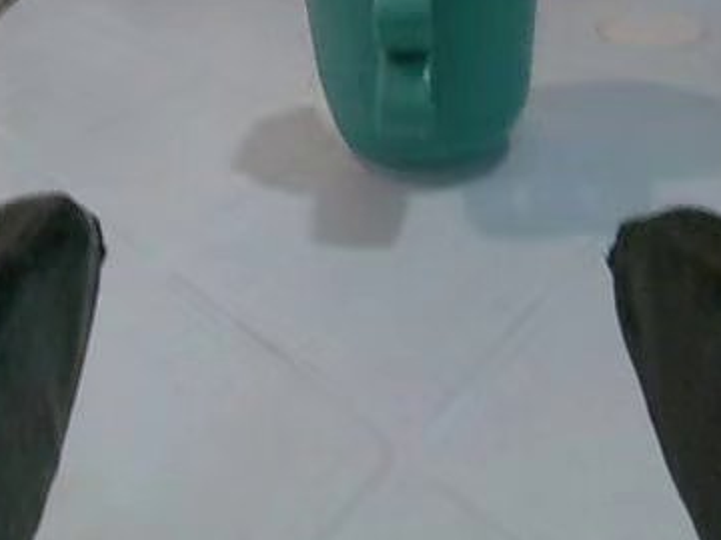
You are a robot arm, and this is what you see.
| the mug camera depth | 22.4 centimeters. |
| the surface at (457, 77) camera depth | 25.4 centimeters. |
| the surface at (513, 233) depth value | 25.9 centimeters. |
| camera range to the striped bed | Not in view. |
